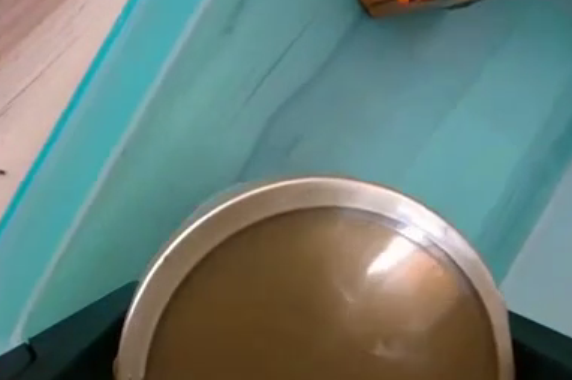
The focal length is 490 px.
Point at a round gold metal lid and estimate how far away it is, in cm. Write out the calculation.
Location: (316, 367)
Opposite edges: (126, 329), (505, 329)
Size in pixels = 505 − 126 = 379 px
Real size ≈ 6.0 cm
Distance from the camera = focal length × real size ÷ size in pixels = 490 × 6.0 ÷ 379 = 7.8 cm
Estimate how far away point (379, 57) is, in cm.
19.4
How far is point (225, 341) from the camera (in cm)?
7.6
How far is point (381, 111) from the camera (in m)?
0.196
